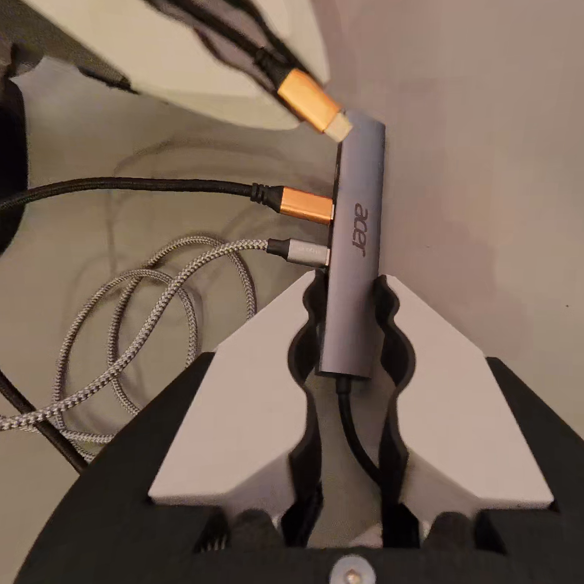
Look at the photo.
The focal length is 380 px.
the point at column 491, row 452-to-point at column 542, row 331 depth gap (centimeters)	6
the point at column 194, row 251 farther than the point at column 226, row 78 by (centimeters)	8
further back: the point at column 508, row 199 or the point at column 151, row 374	point at column 151, row 374
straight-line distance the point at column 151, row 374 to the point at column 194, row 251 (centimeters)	7
